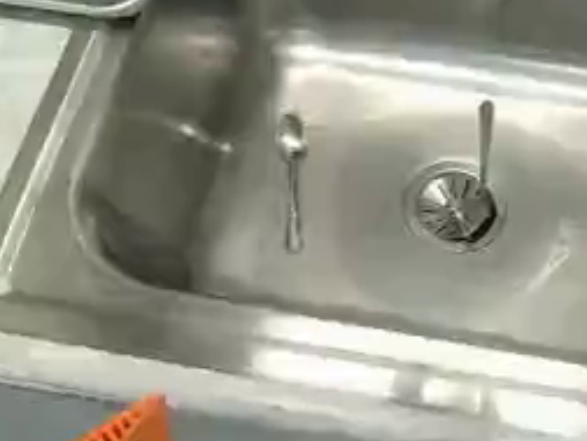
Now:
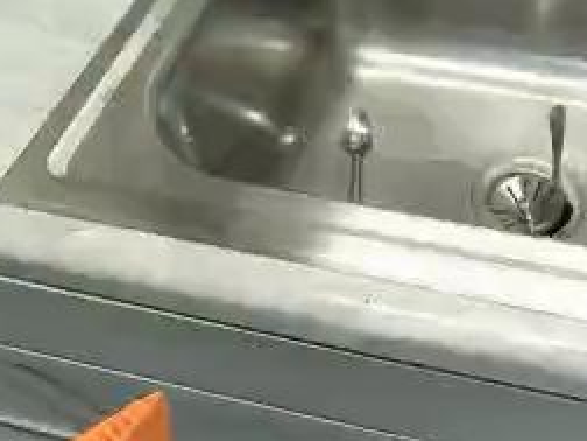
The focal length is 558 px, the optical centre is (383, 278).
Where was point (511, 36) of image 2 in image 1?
[436, 31]
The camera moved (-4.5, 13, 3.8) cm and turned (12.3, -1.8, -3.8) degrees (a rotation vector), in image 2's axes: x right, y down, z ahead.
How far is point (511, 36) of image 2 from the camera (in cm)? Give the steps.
Match in image 1: (436, 31)
Lens distortion: small
Corrected for the turn = (436, 31) rotated by (-12.3, 1.8, 3.8) degrees = (461, 167)
Disparity in y = 167 - 36 = 131 px
Pixels from centre = 167 - 278 = -111 px
Depth = (focal length * move down - pixels from centre * move ahead) / disparity = (558 * 13 - (-111) * 3.8) / 131 = (7254 - (-421.8)) / 131 = 7675.8 / 131 = 58.6 cm
